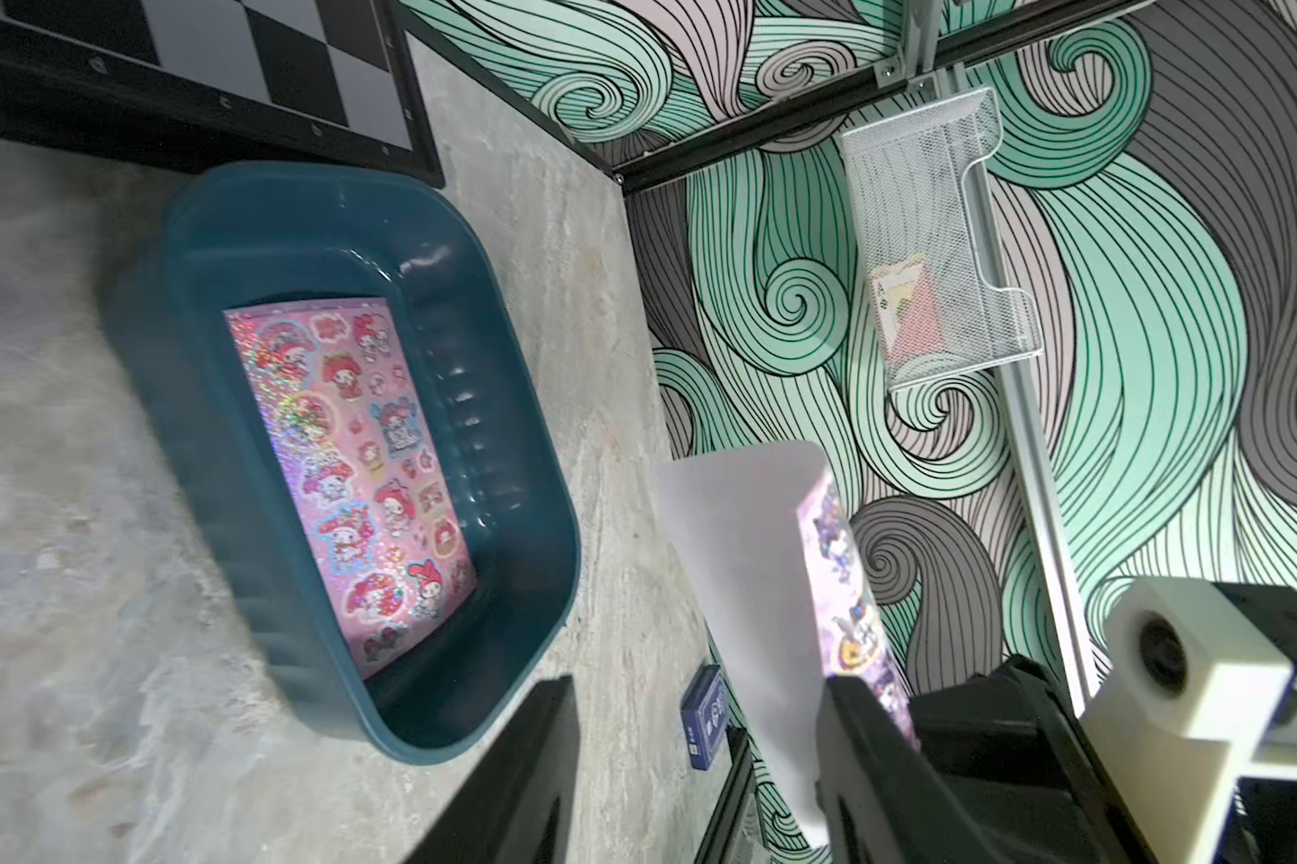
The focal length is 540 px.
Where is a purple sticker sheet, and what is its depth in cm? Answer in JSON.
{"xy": [320, 352], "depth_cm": 28.2}
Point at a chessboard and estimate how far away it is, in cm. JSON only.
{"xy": [207, 10], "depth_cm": 22.6}
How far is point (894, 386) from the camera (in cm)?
62.0
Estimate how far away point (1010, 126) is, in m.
0.628
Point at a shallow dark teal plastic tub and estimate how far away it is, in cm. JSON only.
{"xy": [277, 232], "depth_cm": 26.0}
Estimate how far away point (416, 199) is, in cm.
28.8
